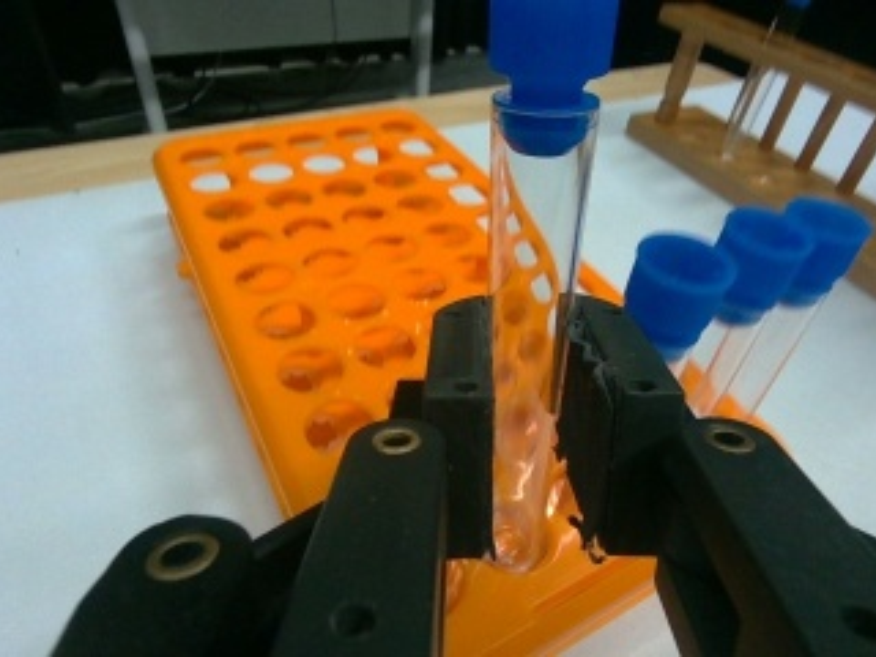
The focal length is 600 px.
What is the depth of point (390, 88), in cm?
203.8
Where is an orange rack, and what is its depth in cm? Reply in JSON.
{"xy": [327, 209], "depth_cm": 22.6}
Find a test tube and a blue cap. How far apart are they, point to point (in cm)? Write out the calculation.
Test tube: pixel (839, 228), depth ≈ 11.8 cm
Blue cap: pixel (683, 277), depth ≈ 10.1 cm
Offset across the image ≈ 3.9 cm
Depth offset = 11.8 - 10.1 = 1.7 cm
Total distance = √(offset across the image² + depth offset²) = √(3.9² + 1.7²) = 4.3 cm
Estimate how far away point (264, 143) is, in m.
0.263
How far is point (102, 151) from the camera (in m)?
0.373
